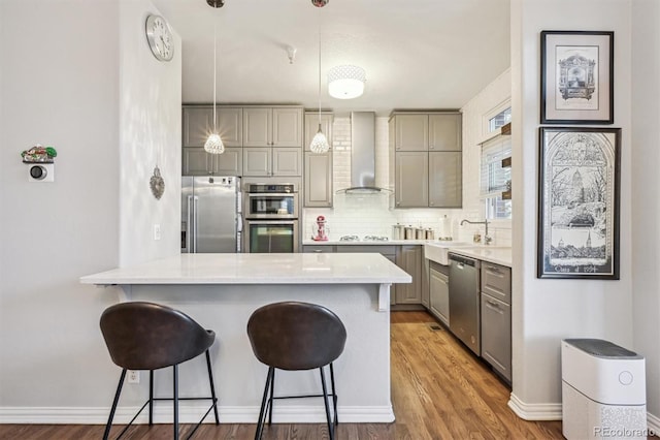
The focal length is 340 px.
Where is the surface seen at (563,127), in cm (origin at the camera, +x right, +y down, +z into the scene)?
(141, -56, 204)

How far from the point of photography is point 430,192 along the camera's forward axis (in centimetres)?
462

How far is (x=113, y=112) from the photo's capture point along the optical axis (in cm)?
205

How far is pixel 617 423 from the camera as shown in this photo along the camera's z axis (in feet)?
5.49

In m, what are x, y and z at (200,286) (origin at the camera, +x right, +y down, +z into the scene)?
(-0.77, 0.39, 2.01)

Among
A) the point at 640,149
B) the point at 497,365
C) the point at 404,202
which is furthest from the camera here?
the point at 404,202

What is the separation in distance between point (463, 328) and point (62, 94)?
349 cm

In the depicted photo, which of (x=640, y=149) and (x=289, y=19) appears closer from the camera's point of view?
(x=640, y=149)

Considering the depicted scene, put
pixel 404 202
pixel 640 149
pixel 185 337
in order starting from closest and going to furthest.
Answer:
pixel 185 337, pixel 640 149, pixel 404 202

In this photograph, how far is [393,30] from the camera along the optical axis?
2732 millimetres

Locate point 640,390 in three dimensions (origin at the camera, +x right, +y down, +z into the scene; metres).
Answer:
(1.55, 0.85, 1.69)

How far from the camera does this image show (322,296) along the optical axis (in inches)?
79.3

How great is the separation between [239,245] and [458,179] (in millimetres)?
3018

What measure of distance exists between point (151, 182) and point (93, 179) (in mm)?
363

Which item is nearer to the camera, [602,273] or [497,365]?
[602,273]

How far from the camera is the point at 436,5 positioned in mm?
2428

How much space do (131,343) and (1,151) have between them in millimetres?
1519

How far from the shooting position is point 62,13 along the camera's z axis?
2.04 meters

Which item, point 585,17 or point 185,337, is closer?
point 185,337

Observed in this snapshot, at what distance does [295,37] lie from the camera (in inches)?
112

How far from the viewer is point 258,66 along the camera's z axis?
3379mm

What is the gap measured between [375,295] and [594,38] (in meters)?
2.03

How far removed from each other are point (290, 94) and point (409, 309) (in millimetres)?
3105
